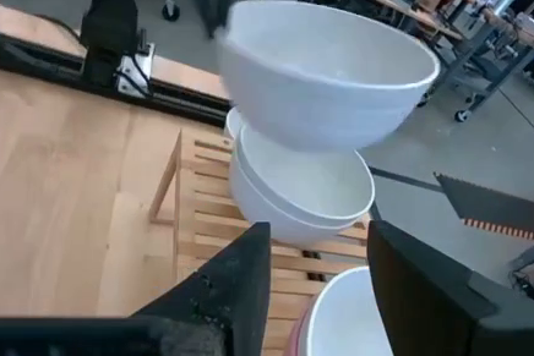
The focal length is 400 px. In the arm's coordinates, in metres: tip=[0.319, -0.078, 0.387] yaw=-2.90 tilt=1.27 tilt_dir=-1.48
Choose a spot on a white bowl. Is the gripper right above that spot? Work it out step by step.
White bowl: at (344, 351)
Where the gripper would land: below the picture
Gap right in the picture ≈ 0.131 m
Gap up in the picture ≈ 0.074 m
Picture right, in the arm's axes = (cos(yaw), sin(yaw)) = (cos(-2.90), sin(-2.90)) = (-0.971, -0.239)
Picture up, in the arm's axes = (-sin(yaw), cos(yaw)) = (0.239, -0.971)
Move = gap right × picture right + gap up × picture up = 0.131 × (-0.971, -0.239) + 0.074 × (0.239, -0.971) = (-0.110, -0.103) m
New position = tip + move = (0.319, -0.078) + (-0.110, -0.103) = (0.209, -0.181) m
Distance to move = √((-0.110)² + (-0.103)²) = 0.151 m
Lined up (within 0.02 m)? 0.151 ≥ 0.02, so no
